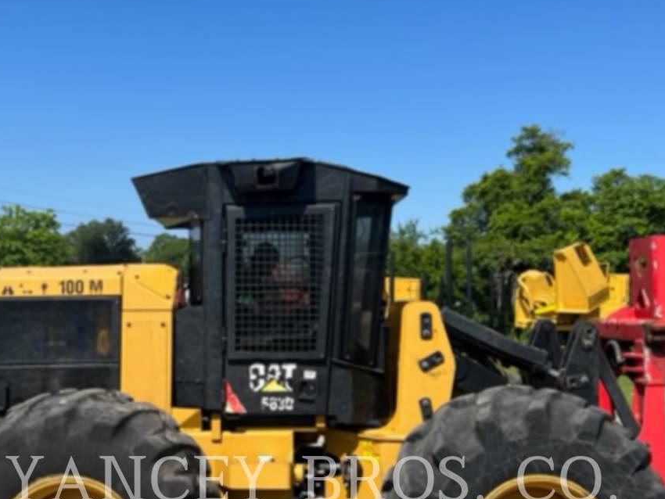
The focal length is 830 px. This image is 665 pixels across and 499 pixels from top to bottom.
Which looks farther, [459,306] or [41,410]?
[459,306]

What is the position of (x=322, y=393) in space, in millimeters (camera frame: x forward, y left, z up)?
(4800, 59, -834)

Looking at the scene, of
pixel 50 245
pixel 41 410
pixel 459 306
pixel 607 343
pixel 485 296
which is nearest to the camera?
pixel 41 410

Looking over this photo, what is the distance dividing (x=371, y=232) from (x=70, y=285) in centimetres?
185

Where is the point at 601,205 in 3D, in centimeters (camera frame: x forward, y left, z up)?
(4112, -1305, 214)

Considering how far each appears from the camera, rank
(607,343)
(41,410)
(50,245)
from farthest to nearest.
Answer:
(50,245)
(607,343)
(41,410)

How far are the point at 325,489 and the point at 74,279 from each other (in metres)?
1.98

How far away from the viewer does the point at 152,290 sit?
16.3ft

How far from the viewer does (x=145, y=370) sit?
16.0 ft

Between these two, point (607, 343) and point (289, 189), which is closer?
point (289, 189)

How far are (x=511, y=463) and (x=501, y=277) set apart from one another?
10010 mm

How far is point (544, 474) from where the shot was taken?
4.34 meters

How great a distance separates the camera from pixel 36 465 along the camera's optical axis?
13.6ft

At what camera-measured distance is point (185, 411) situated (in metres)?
4.86

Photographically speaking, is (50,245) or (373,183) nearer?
(373,183)

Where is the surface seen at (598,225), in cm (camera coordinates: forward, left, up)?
(3417, -1075, 95)

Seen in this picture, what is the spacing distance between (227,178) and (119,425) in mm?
1508

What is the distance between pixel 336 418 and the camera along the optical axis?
15.9ft

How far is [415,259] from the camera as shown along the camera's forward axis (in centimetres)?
957

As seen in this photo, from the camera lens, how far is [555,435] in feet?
14.3

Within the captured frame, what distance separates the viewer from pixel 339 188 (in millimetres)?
4783

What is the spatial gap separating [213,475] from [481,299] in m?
12.5

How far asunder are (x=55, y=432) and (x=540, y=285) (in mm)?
14490
